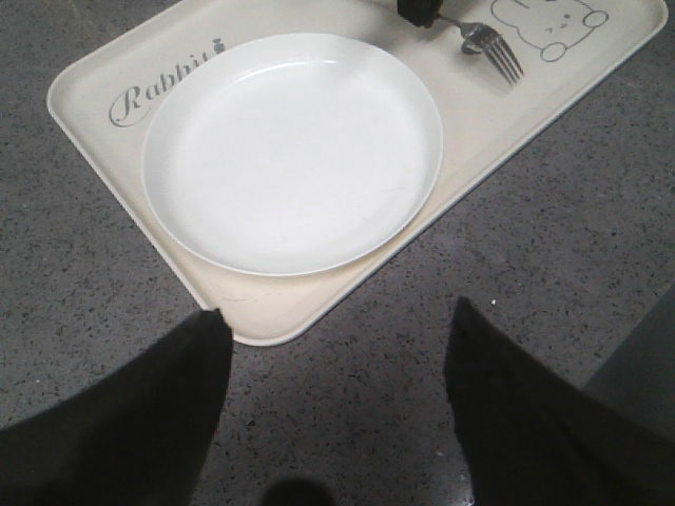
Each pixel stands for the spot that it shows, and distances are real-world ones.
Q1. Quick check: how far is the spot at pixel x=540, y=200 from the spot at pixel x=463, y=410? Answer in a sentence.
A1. The vector from the spot at pixel x=540, y=200 to the spot at pixel x=463, y=410 has a length of 22.7 centimetres.

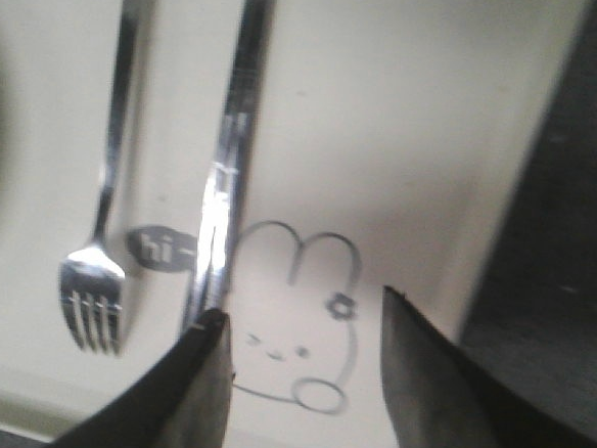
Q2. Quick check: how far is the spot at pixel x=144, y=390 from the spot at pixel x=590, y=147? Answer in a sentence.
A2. The vector from the spot at pixel x=144, y=390 to the spot at pixel x=590, y=147 has a length of 15.9 centimetres.

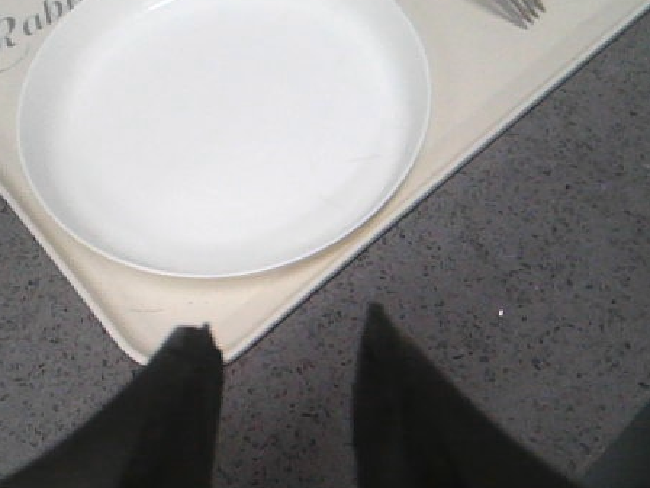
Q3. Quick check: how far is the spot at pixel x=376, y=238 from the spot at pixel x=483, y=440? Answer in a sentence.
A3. The vector from the spot at pixel x=376, y=238 to the spot at pixel x=483, y=440 has a length of 21.6 centimetres.

